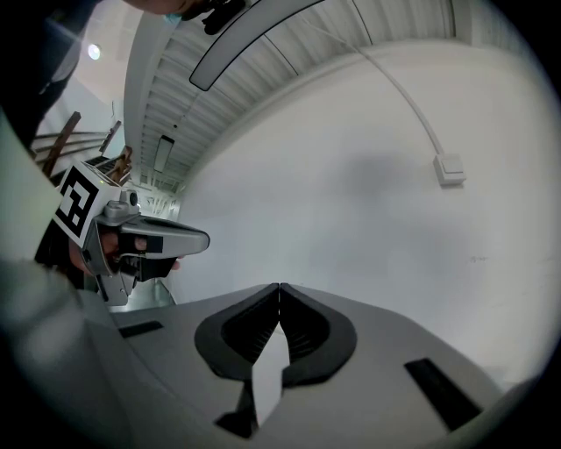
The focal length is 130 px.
How much farther away does the point at (x=266, y=194) sit than the point at (x=339, y=180) (cm)? Answer in a sentence. -> The depth of the point at (x=266, y=194) minus the depth of the point at (x=339, y=180) comes out to 22.7 centimeters.
what is distance of the point at (x=219, y=253) to the camera
Answer in cm. Answer in a sentence. -> Looking through the camera, the point at (x=219, y=253) is about 86.6 centimeters away.
Which is nearer to the camera, would you say: the point at (x=224, y=259) or the point at (x=231, y=145)? Answer in a sentence. -> Comparing the point at (x=224, y=259) and the point at (x=231, y=145), the smaller distance from the camera belongs to the point at (x=224, y=259).
Compare the point at (x=246, y=238) with the point at (x=198, y=210): which one is closer to the camera? Answer in a sentence. -> Of the point at (x=246, y=238) and the point at (x=198, y=210), the camera is closer to the point at (x=246, y=238).
Kindly provide the distance between the point at (x=339, y=180) and the point at (x=224, y=259). Answer in cm. Answer in a sentence. -> The point at (x=224, y=259) lies at a distance from the point at (x=339, y=180) of about 79.2 centimeters.
